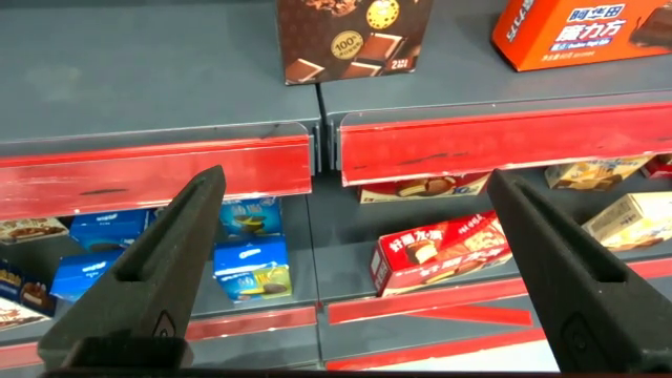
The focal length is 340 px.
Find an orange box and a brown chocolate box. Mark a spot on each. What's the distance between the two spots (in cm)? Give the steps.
Orange box: at (553, 33), depth ~ 20.6 cm
Brown chocolate box: at (349, 38), depth ~ 19.8 cm
Offset in the image plane ~ 12.5 cm
Depth offset = 20.6 - 19.8 = 0.8 cm
Distance = sqrt(offset in the image plane**2 + depth offset**2) = sqrt(12.5**2 + 0.8**2) = 12.5 cm
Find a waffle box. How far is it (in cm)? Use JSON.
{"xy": [425, 255], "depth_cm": 45.3}
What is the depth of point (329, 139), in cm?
20.7
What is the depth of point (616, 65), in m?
0.235
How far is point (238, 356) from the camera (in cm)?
51.9
